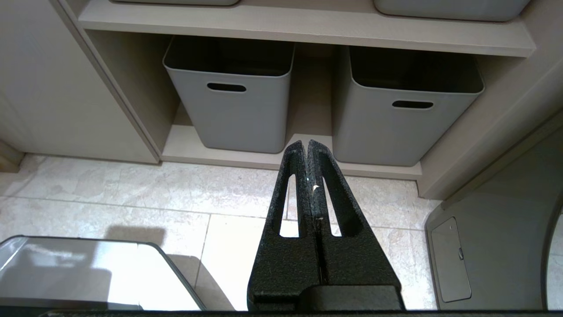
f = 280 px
- Which one is closer to the lens, point 126,140 or point 496,256, in this image?
- point 496,256
- Tell me the distance from the viewpoint to point 253,160.
- 80.9 cm
- I want to know how far point 531,155 is from the camera.
- 46.3 cm
- What's the spatial distance between point 531,155 and point 87,204?
- 97.9 cm
- Tell me how far into the scene point 337,143 sits, measured from the camera.
- 74.8 cm
- the depth at point 87,204?
- 76.3 cm
- please estimate depth for point 186,166
- 83.2 cm
